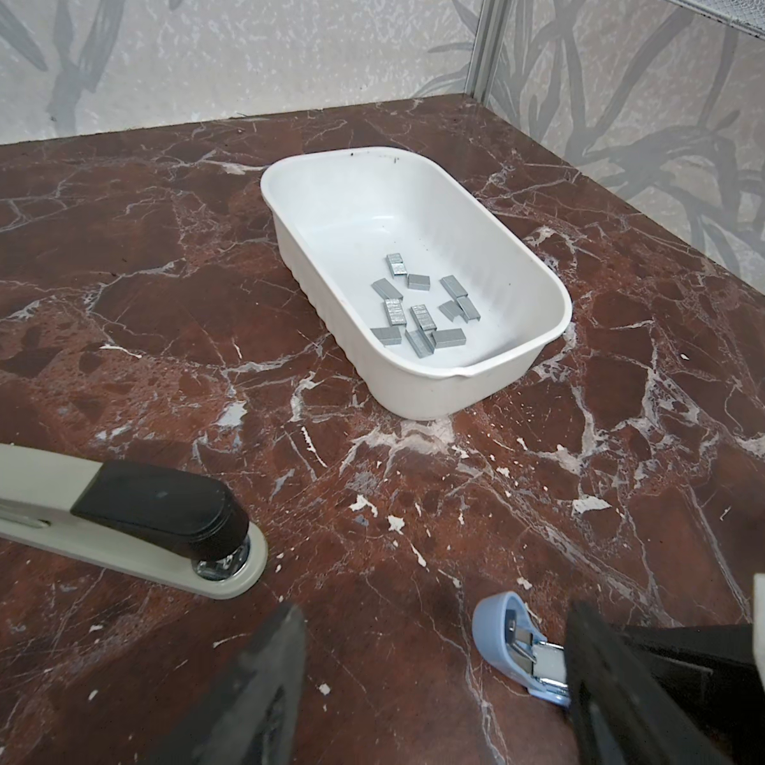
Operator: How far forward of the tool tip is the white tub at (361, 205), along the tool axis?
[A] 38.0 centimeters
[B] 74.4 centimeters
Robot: A
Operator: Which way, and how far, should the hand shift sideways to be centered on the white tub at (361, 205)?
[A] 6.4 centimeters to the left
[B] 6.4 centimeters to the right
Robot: A
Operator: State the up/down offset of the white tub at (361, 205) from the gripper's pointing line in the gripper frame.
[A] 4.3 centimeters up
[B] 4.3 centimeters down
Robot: A
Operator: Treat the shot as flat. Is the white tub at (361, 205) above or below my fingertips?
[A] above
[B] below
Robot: A
